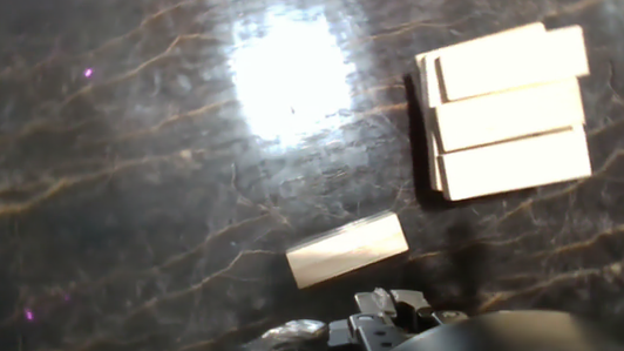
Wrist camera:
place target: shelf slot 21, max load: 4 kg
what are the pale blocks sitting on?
a dark marbled surface

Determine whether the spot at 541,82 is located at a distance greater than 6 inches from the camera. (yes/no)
Yes

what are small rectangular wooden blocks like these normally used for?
they're normally used for stacking and building things, often as a game.

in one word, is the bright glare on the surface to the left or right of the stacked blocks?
left

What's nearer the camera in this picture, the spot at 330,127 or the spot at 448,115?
The spot at 448,115

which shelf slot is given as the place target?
shelf slot 21

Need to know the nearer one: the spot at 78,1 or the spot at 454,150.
The spot at 454,150

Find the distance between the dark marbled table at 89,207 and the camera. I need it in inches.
Roughly 13.6 inches

